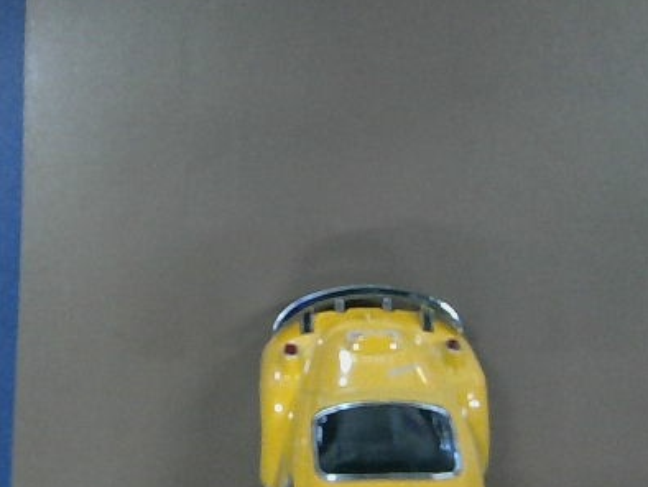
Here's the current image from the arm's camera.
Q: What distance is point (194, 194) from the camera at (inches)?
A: 7.0 in
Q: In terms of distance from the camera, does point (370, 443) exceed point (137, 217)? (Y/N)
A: N
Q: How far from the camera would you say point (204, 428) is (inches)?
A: 7.0 in
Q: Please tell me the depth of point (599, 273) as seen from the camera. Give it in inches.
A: 7.3 in
